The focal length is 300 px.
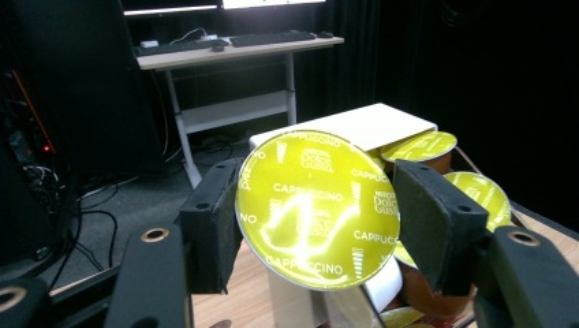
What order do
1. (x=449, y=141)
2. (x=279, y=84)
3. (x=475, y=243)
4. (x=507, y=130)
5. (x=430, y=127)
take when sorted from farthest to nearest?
(x=279, y=84) > (x=507, y=130) > (x=430, y=127) > (x=449, y=141) > (x=475, y=243)

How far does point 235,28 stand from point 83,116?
975 millimetres

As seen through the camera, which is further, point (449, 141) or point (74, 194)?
point (74, 194)

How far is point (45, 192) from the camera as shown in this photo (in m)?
1.348

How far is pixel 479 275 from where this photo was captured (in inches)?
2.63

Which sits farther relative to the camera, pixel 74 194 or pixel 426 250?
pixel 74 194

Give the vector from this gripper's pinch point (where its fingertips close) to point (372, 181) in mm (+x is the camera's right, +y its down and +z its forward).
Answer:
(14, -3, -27)

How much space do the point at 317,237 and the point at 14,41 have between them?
1893mm

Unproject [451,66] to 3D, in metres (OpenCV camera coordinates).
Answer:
(0.724, -0.439, 1.320)

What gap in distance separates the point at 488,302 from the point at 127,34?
1537 mm

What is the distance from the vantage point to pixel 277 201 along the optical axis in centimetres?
7.8

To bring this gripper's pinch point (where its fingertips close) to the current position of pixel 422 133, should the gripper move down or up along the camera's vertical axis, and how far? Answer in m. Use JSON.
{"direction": "up", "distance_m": 0.032}

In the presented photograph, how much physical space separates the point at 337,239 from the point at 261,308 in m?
0.350

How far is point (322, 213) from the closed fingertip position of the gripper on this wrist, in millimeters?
35

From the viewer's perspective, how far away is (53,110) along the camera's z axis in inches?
59.96

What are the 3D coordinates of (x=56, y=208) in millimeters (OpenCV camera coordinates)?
(-1096, 207, 1382)

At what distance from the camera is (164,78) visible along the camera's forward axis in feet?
5.568

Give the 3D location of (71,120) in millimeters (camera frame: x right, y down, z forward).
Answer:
(-1143, -227, 1541)

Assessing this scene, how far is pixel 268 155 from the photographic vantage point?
0.270 ft

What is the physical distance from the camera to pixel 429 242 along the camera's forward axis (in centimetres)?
7.6

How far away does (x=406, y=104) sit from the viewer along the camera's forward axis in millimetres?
1445

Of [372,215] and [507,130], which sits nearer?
[372,215]

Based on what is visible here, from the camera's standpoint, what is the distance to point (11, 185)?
1152 millimetres

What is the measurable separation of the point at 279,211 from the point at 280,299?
0.253 metres

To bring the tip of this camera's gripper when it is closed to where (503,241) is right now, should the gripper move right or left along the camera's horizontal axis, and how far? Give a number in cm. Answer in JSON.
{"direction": "right", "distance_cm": 3.5}

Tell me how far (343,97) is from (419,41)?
1.148 m

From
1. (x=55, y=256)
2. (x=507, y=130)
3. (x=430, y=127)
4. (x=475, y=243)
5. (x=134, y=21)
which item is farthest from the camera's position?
(x=134, y=21)
